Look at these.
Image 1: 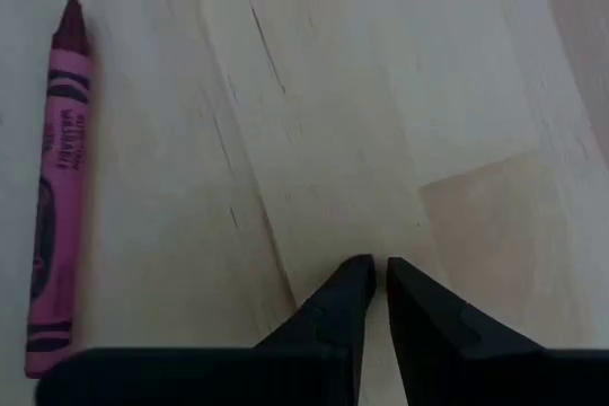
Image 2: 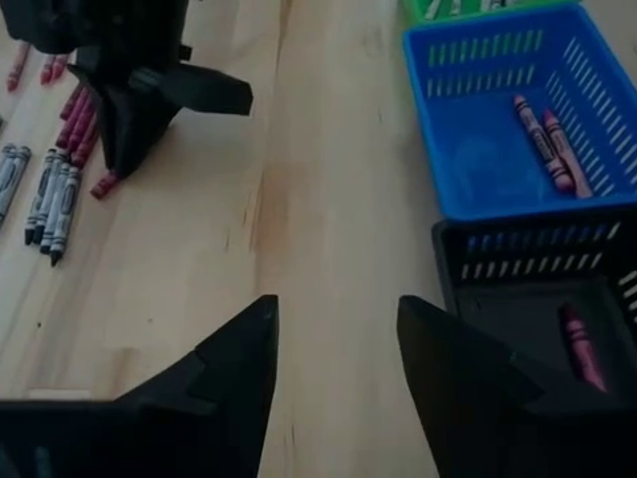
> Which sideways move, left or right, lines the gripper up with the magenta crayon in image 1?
Left.
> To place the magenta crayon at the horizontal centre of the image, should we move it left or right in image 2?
Left.
